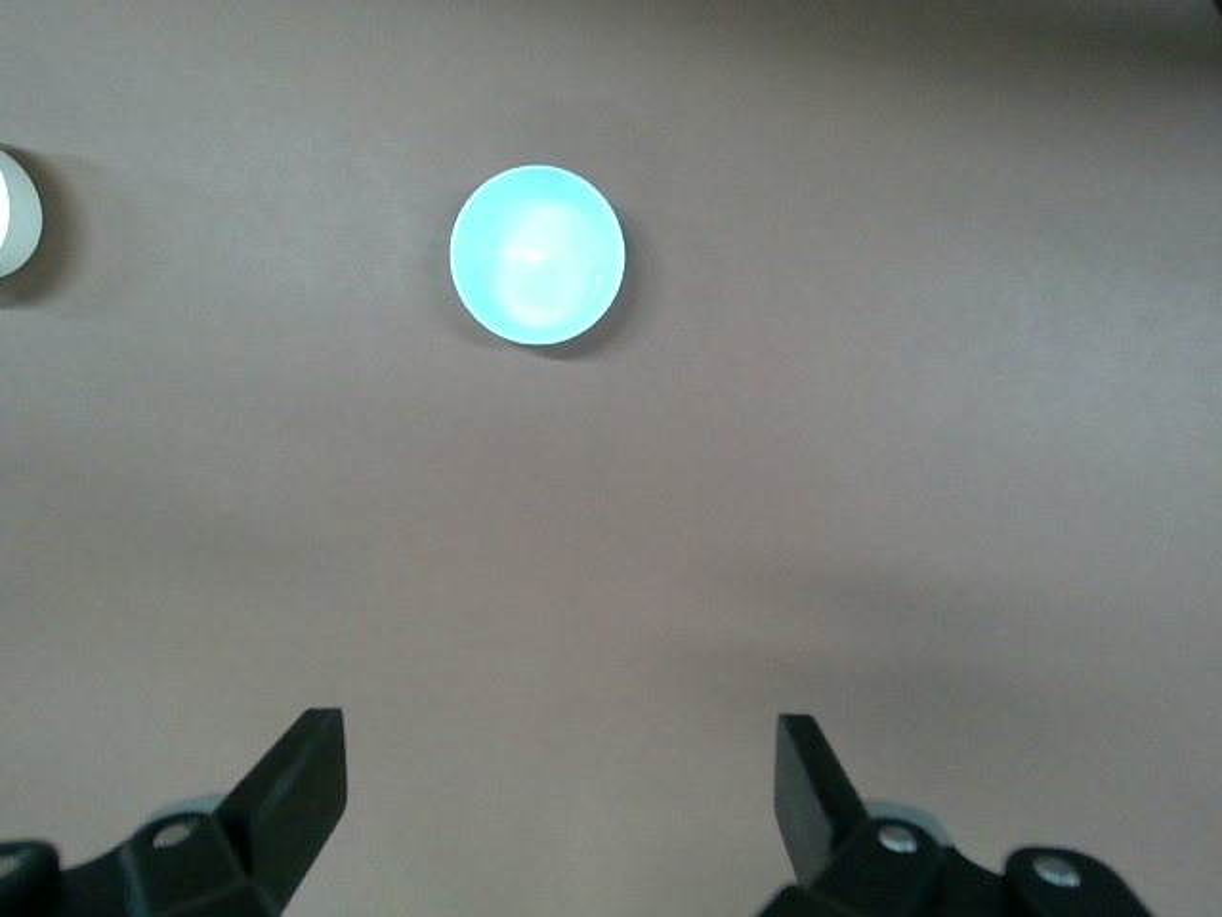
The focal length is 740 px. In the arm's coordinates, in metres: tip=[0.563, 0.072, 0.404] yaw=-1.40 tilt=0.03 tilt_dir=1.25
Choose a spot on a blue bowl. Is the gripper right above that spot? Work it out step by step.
Blue bowl: pixel (537, 253)
Where the gripper would land: (610, 486)
Error right in the image ≈ -0.050 m
Error up in the image ≈ 0.172 m
Image right, in the arm's axes = (cos(yaw), sin(yaw)) = (cos(-1.40), sin(-1.40)) = (0.170, -0.985)
Image up, in the arm's axes = (-sin(yaw), cos(yaw)) = (0.985, 0.170)
Move = error right × image right + error up × image up = -0.050 × (0.170, -0.985) + 0.172 × (0.985, 0.170) = (0.161, 0.078) m
Goal = tip + move = (0.563, 0.072) + (0.161, 0.078) = (0.724, 0.150) m
Distance to move = √(0.161² + 0.078²) = 0.179 m
Lined up (within 0.02 m)? 0.179 ≥ 0.02, so no
